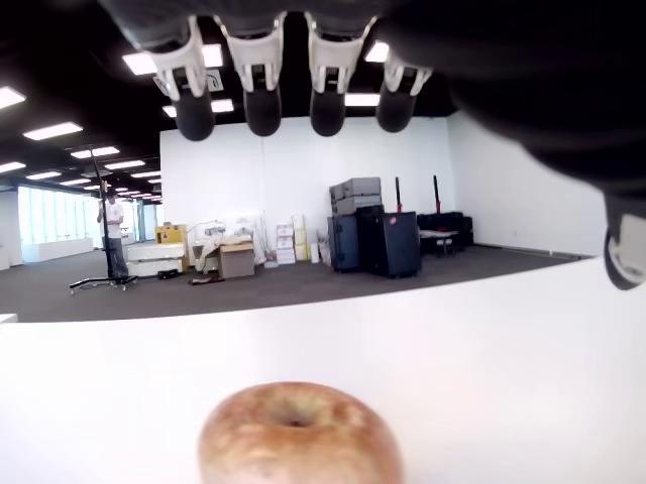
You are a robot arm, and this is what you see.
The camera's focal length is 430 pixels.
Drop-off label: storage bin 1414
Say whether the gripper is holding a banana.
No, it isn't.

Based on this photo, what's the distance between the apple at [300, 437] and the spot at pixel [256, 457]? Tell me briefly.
16 mm or so.

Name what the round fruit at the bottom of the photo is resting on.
A white surface

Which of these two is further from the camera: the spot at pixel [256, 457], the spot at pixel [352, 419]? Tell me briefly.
The spot at pixel [352, 419], by depth.

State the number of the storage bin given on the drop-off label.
Bin 1414

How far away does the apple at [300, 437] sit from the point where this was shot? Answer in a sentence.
That's 129 mm.

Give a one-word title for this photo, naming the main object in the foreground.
Apple

